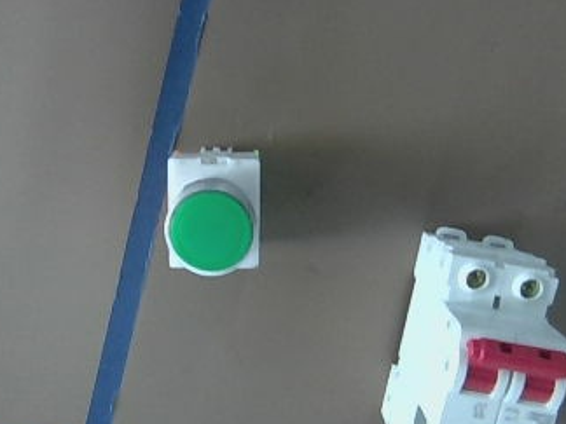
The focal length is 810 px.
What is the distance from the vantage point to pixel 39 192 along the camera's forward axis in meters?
0.29

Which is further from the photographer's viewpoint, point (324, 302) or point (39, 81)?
point (324, 302)

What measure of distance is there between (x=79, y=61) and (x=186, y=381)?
0.13 m

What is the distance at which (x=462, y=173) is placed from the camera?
29.8 centimetres

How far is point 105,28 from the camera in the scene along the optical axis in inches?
11.11

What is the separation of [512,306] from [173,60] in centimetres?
14.2

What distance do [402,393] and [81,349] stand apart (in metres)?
0.12

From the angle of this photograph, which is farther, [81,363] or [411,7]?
[81,363]

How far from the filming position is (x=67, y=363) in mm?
306

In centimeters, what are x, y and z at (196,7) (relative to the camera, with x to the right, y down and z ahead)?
(-3.0, -7.2, 28.2)

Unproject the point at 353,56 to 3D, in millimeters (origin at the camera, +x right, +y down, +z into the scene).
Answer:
(25, -55, 288)

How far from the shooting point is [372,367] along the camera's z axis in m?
0.31

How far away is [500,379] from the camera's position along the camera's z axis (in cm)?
24.2

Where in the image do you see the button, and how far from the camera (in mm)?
[212,218], 235 mm

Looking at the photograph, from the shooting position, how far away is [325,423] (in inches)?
12.41

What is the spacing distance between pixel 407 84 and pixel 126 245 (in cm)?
11.8

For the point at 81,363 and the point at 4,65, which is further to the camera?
the point at 81,363

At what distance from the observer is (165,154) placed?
29.2 centimetres

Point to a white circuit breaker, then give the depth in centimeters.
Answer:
(483, 360), 23.6 centimeters
